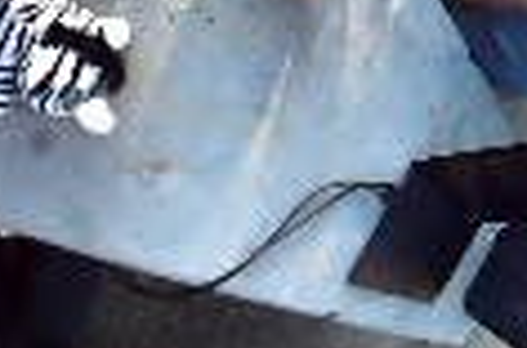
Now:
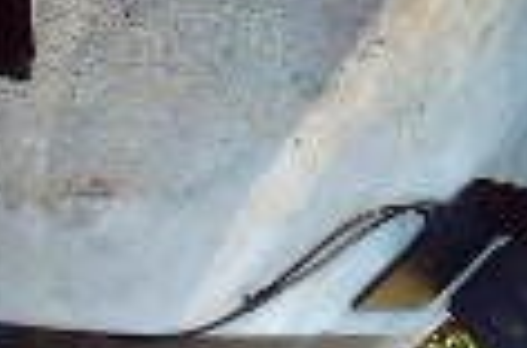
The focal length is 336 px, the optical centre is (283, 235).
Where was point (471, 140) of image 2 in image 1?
[394, 132]
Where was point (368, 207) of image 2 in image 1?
[324, 185]
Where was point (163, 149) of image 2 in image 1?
[190, 144]
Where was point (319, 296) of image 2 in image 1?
[316, 272]
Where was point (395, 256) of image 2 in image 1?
[369, 232]
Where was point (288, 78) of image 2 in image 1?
[245, 105]
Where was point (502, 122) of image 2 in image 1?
[422, 119]
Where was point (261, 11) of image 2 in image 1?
[225, 77]
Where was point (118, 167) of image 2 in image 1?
[170, 153]
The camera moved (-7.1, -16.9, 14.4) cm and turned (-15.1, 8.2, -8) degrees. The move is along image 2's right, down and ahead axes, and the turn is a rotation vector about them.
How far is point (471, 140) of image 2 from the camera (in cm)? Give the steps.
In image 1: (394, 132)
Lens distortion: too large to triangulate
Estimated depth ≈ 34.0 cm
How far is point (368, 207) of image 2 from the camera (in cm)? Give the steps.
In image 1: (324, 185)
Lens distortion: small
Corrected for the turn = (324, 185) rotated by (15.1, -8.2, 8) degrees = (290, 93)
Shift in y = 93 − 207 = -114 px
Pixels from centre = 93 − 235 = -142 px
Depth = (focal length × move down − pixels from centre × move ahead) ÷ shift = (336 × (-16.9) − (-142) × 14.4) ÷ (-114) = (-5678.4 − (-2044.8)) ÷ (-114) = -3633.6 ÷ (-114) = 31.9 cm
